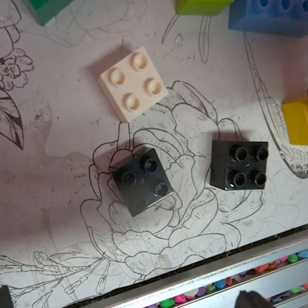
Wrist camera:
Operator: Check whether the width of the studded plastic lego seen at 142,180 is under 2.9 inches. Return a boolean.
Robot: true
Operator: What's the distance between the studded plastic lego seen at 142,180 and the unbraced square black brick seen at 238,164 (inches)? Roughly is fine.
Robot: Estimated: 3 inches.
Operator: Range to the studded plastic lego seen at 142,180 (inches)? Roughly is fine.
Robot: I'd estimate 6 inches.
